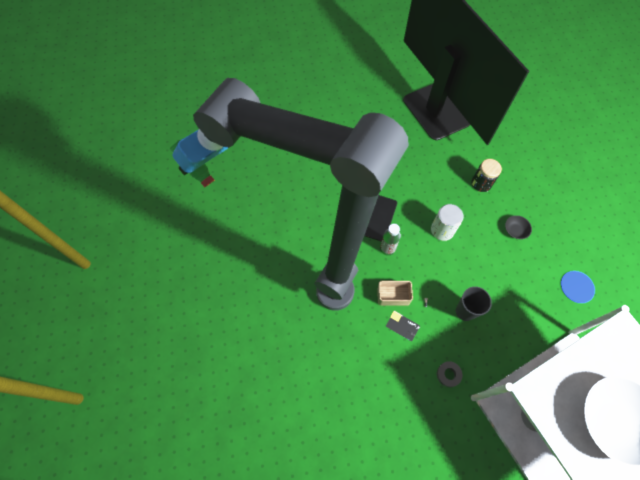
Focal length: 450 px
Prompt: Please report the distance between the lens and the jar near (486, 175).
1) 0.4 m 2) 1.4 m 3) 0.8 m 4) 0.2 m
Response: 2

Prompt: What's the range from the camera to the bottle near (390, 240)?
1) 2.6 m 2) 0.3 m 3) 1.3 m 4) 0.6 m
Response: 3

Prompt: which is deeper the monitor near (460, 70) or the spot at (314, 143)
1) the monitor near (460, 70) 2) the spot at (314, 143)
Response: 1

Prompt: What depth would a depth sensor at the camera report for the spot at (423, 75)?
1) 0.8 m 2) 3.3 m 3) 0.4 m 4) 1.7 m
Response: 4

Prompt: Work out how far the spot at (238, 185) is from the camera's viewpoint.
1) 1.0 m 2) 1.5 m
Response: 2

Prompt: Depth of the spot at (508, 408) from the viewer?
1) 1.8 m 2) 1.2 m 3) 4.1 m 4) 2.7 m
Response: 2

